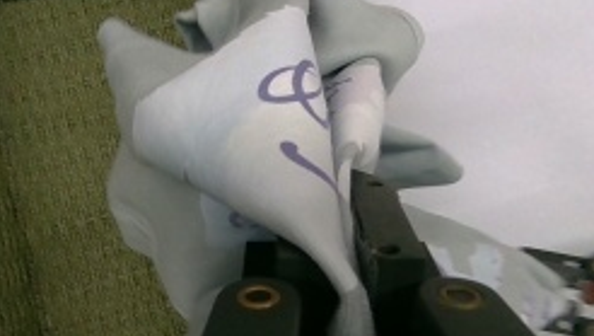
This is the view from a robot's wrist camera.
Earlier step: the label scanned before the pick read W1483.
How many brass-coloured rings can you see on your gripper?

There are two brass-coloured rings.

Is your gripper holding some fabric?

Yes, fabric is pinched between your gripper's jaws.

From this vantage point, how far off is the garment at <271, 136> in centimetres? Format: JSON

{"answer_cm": 9.3}

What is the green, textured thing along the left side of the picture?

A green woven fabric surface

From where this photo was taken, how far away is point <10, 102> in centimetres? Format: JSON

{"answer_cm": 38.2}

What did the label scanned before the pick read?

W1483

